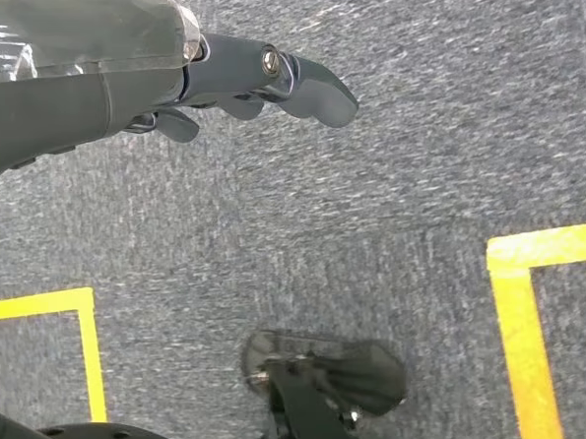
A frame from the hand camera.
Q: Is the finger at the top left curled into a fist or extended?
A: The finger is extended, with a slight bend.
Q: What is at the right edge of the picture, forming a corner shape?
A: Yellow tape
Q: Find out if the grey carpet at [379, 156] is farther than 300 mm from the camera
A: Yes.
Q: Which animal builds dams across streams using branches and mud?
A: A beaver
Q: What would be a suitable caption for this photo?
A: A dark robotic hand reaches over a floor marked with tape.
